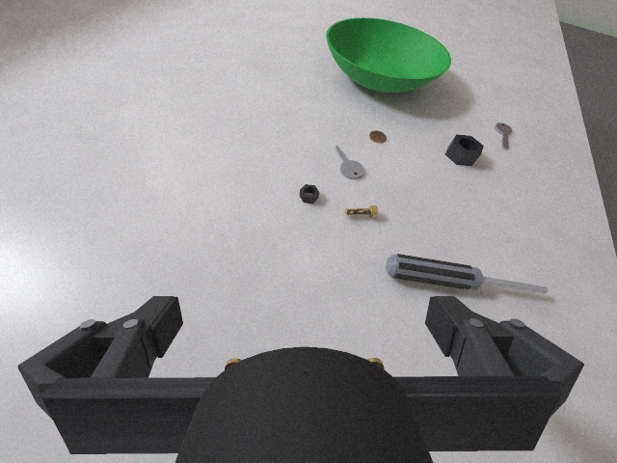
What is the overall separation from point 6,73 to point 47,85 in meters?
0.053

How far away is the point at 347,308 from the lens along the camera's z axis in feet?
0.663

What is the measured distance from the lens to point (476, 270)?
0.691ft

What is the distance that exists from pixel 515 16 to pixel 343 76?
1.797 feet

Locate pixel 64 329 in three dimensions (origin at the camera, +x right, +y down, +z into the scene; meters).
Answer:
(-0.158, 0.063, 0.174)

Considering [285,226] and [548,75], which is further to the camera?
[548,75]

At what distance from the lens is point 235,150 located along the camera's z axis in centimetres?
28.0

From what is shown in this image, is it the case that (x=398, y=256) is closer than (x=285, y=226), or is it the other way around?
(x=398, y=256)

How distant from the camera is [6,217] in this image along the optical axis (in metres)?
0.212

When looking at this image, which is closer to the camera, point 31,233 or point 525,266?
point 31,233

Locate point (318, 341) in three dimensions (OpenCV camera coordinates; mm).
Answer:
(7, 77, 187)

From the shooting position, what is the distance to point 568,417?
17.8cm

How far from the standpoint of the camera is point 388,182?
279mm

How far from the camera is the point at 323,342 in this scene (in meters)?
0.187

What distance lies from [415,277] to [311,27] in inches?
18.55

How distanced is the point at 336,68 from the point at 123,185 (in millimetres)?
326

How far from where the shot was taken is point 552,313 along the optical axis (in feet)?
0.715
